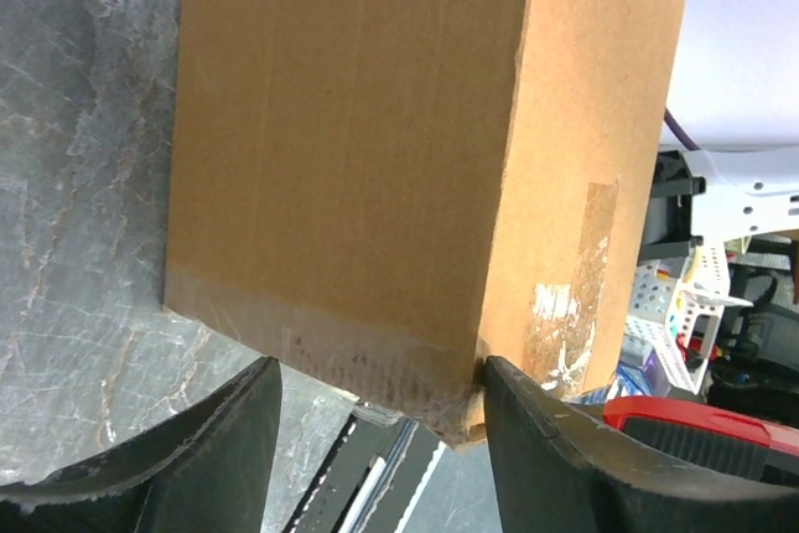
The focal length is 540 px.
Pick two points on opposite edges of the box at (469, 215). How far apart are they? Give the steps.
True size ≈ 20.9 cm
Edges: (171, 198), (642, 226)
Size in the image = √((642 − 171)² + (226 − 198)²) = 472 px
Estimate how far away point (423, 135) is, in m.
0.15
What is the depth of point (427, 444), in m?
0.47
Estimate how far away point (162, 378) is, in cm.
28.1
